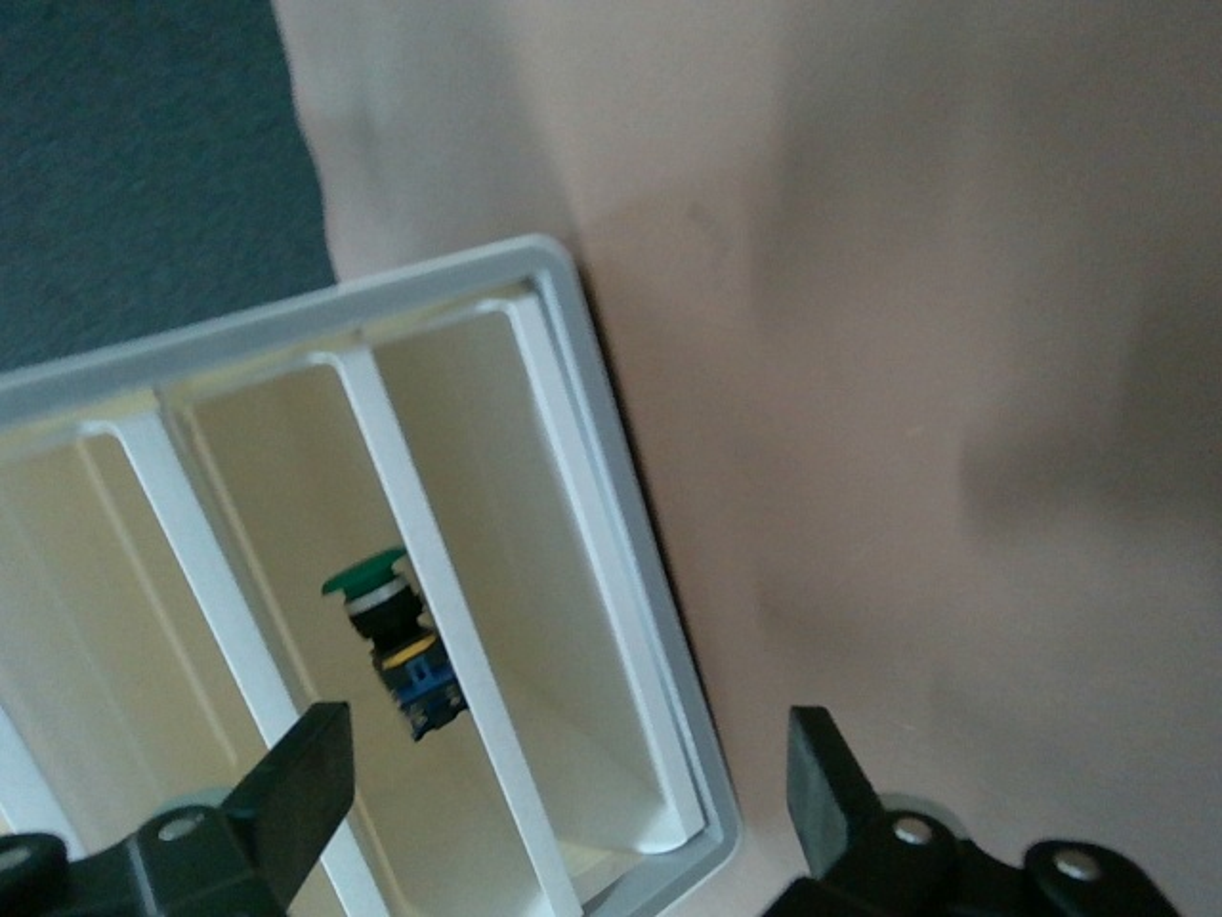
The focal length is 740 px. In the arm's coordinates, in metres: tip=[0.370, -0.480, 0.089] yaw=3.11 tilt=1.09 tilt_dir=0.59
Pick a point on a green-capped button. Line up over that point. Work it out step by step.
Green-capped button: pixel (392, 621)
Spot straight below the gripper: (868, 572)
Error right in the image ~ -0.151 m
Error up in the image ~ -0.094 m
Image right, in the arm's axes = (cos(yaw), sin(yaw)) = (cos(3.11), sin(3.11)) = (-1.000, 0.032)
Image up, in the arm's axes = (-sin(yaw), cos(yaw)) = (-0.032, -1.000)
Move = error right * image right + error up * image up = -0.151 * (-1.000, 0.032) + (-0.094) * (-0.032, -1.000) = (0.154, 0.089) m
Target = tip + move = (0.370, -0.480) + (0.154, 0.089) = (0.524, -0.391) m
Length of the move = sqrt(0.154**2 + 0.089**2) = 0.178 m
Lined up already (within 0.02 m)? 0.178 >= 0.02, so no
